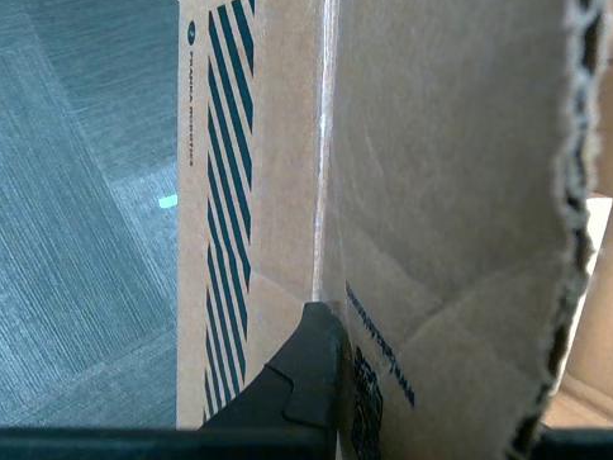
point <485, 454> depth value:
46 millimeters
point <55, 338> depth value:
379 millimeters
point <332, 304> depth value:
101 millimeters
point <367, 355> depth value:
81 millimeters
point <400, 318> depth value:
70 millimeters
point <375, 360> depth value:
78 millimeters
